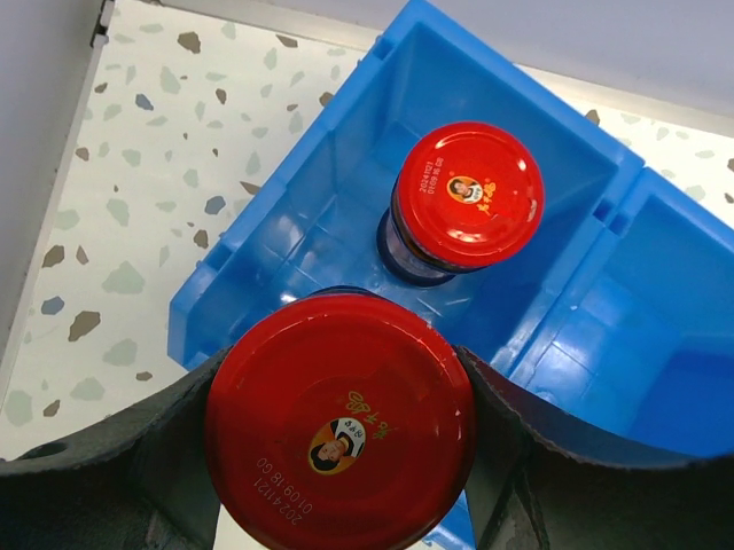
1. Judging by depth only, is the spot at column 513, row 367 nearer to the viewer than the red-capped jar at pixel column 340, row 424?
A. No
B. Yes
A. No
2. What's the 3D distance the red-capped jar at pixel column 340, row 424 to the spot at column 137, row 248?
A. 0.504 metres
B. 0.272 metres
B. 0.272 metres
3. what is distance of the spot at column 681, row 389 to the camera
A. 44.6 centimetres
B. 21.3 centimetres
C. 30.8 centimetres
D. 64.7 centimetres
C. 30.8 centimetres
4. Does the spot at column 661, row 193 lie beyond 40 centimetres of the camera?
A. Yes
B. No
B. No
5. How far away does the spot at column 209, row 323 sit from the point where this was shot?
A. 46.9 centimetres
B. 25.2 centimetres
B. 25.2 centimetres
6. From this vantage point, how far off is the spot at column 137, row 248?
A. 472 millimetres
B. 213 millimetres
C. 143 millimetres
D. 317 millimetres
D. 317 millimetres
